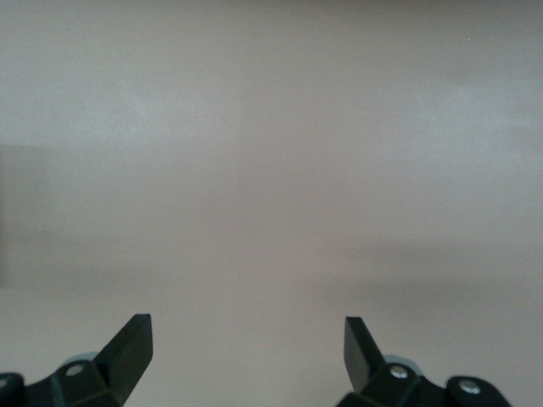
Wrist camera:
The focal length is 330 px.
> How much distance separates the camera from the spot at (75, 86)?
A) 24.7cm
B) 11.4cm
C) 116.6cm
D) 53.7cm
D
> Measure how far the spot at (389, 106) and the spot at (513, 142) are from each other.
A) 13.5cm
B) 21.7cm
B
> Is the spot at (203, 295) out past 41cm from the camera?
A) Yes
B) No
A
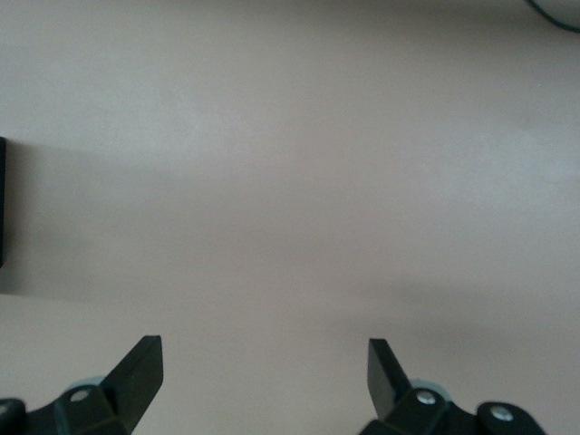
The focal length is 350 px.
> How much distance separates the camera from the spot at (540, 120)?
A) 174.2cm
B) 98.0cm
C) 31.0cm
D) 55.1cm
D
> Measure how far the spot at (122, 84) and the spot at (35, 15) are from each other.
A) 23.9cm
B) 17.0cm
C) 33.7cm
B
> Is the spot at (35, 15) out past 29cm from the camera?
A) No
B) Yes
B
